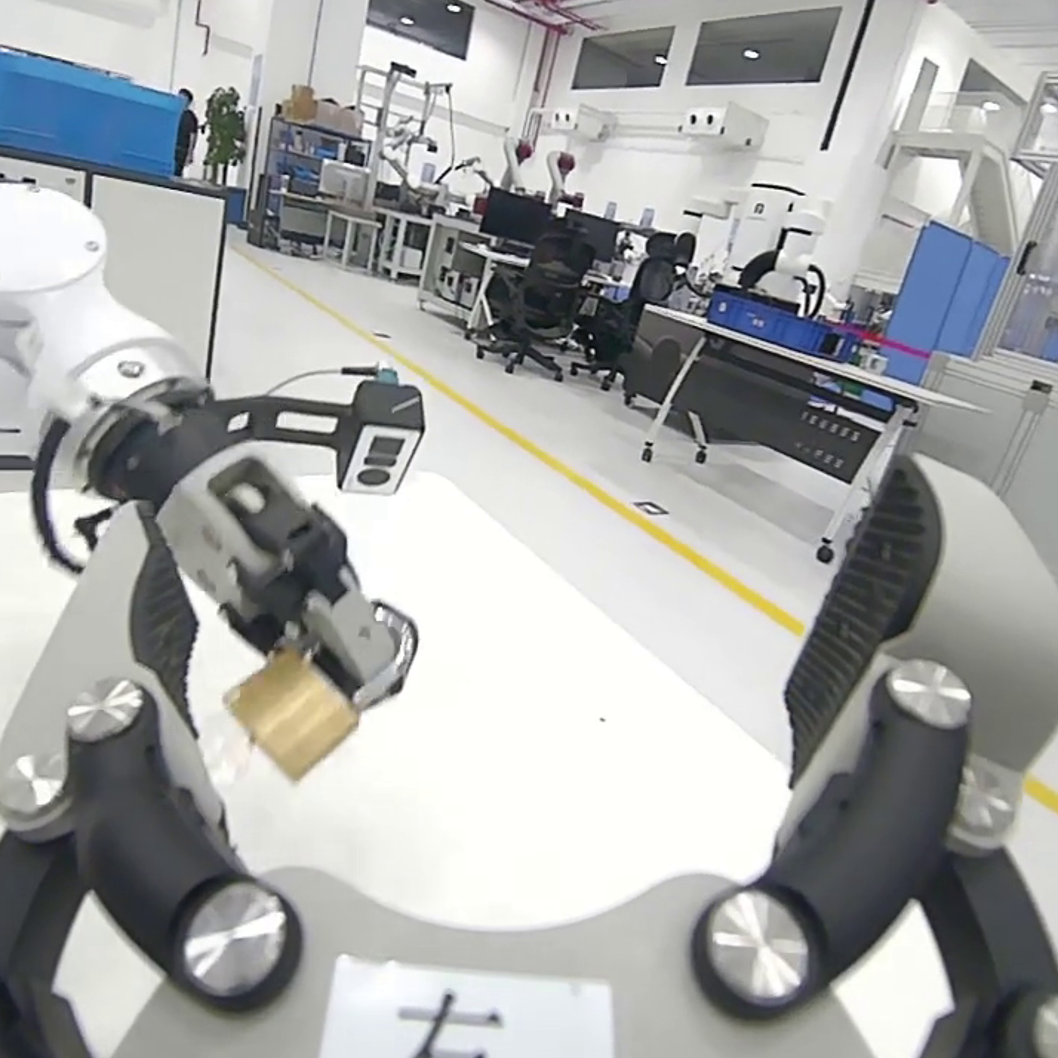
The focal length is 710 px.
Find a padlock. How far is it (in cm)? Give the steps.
Location: (288, 719)
Edges: (254, 673), (332, 752)
Span in pixels = √((332 - 254)² + (752 - 673)²) = 111 px
Real span ≈ 4.5 cm
Distance from the camera = focal length × real span / span in pixels = 710 × 4.5 / 111 = 28.8 cm
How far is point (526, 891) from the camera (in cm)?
35.0
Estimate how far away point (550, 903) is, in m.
0.346
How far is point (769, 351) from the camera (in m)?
2.895
